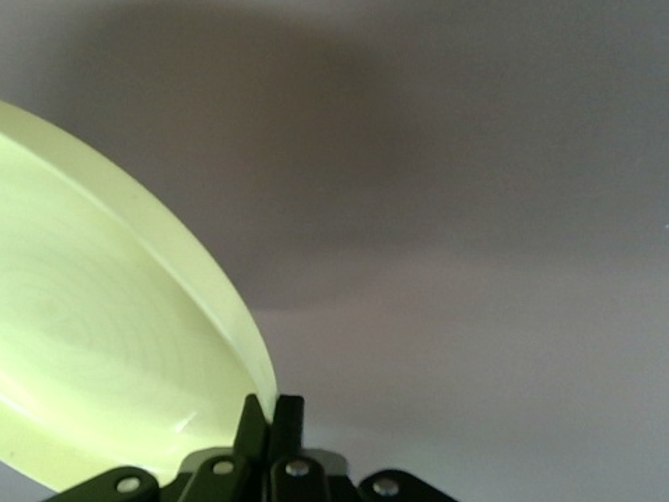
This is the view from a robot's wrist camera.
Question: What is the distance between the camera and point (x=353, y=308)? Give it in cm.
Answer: 34.0 centimeters.

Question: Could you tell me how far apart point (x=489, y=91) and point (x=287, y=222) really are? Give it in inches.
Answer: 4.9 inches.

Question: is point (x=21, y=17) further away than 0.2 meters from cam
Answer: Yes.

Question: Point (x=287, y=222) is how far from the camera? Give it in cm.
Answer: 29.9 centimeters.

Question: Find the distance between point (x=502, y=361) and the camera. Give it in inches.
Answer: 14.1 inches.

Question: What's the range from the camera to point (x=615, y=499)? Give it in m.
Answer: 0.453 meters.

